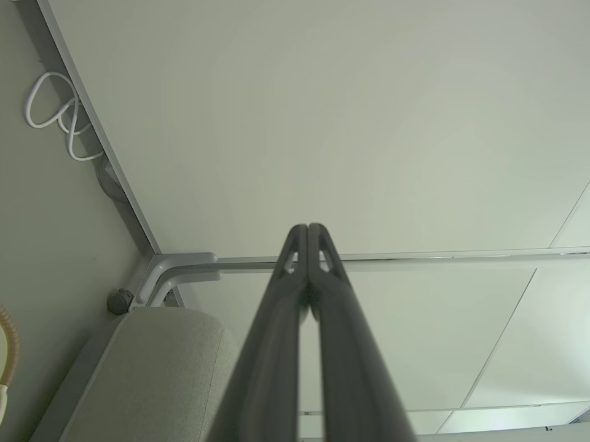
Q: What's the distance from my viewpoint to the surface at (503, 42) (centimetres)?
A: ~52.1cm
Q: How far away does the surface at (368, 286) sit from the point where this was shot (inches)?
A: ~38.0in
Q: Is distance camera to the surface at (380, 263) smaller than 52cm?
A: nope
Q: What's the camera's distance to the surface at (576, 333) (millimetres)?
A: ~1066mm
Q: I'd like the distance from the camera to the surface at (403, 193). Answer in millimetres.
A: ~742mm
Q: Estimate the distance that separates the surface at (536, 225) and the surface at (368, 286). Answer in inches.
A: ~20.3in
